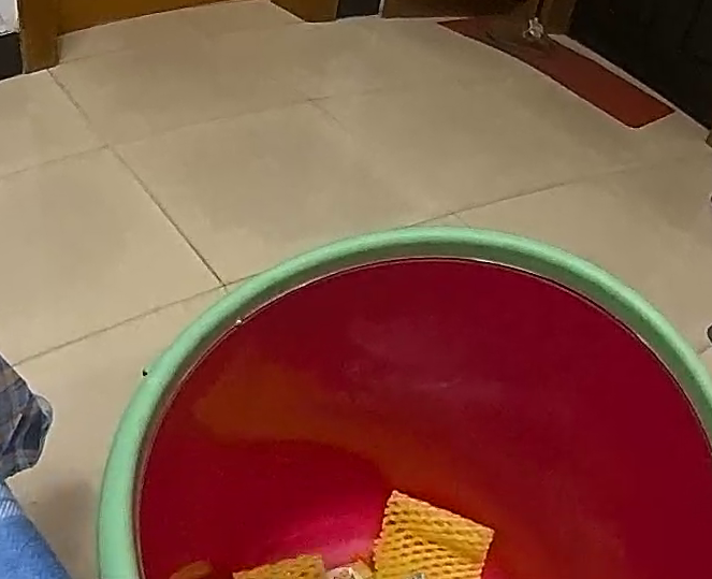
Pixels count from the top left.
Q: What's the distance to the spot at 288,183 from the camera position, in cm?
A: 127.7cm
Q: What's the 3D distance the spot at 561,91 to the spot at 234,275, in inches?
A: 54.9in
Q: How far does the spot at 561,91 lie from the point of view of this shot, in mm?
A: 1972mm
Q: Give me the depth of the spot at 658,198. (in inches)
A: 62.7in
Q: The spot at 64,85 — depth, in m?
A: 1.472m
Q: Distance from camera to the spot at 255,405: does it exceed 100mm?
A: yes
